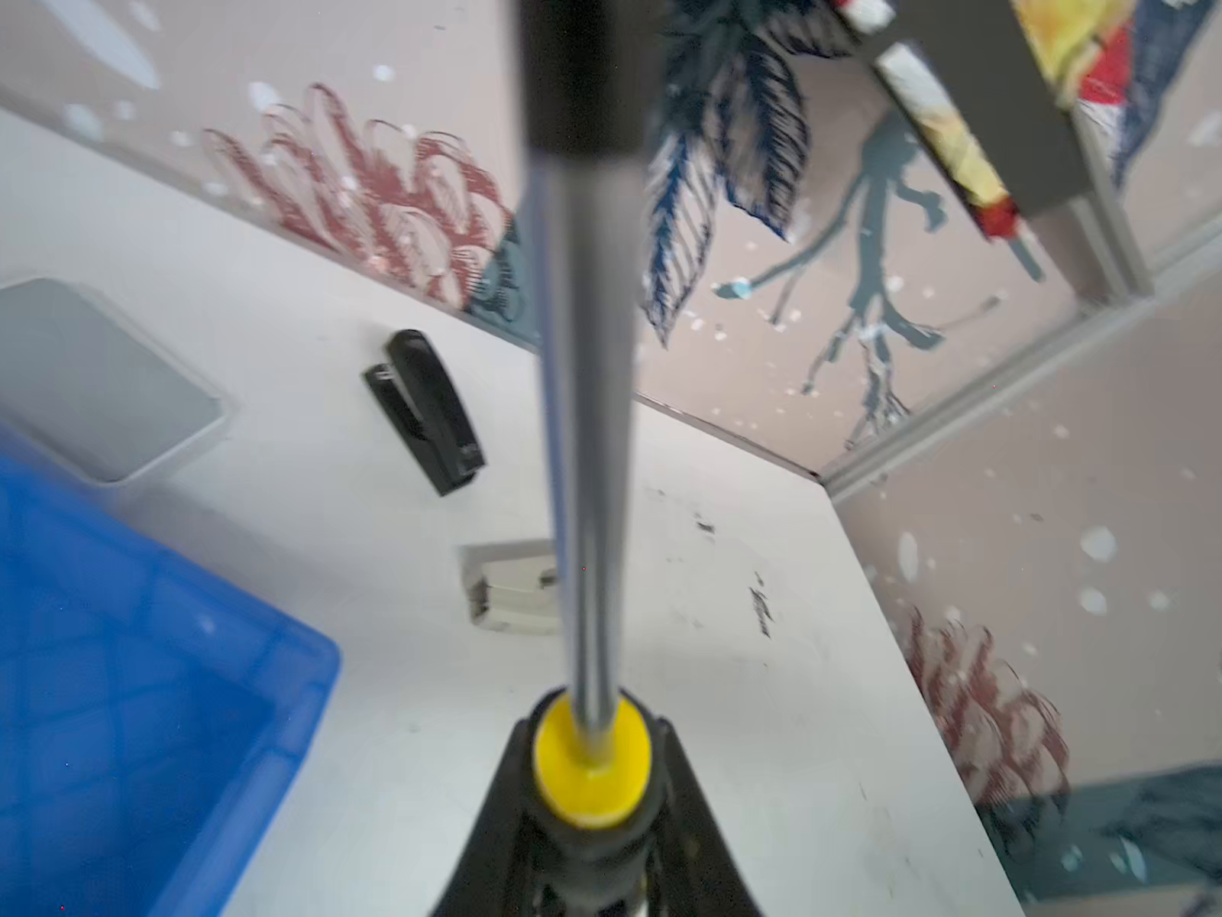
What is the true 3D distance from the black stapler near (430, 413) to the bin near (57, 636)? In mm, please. 193 mm
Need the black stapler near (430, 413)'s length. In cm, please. 10.2 cm
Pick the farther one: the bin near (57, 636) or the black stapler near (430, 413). the black stapler
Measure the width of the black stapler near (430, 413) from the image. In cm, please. 5.0 cm
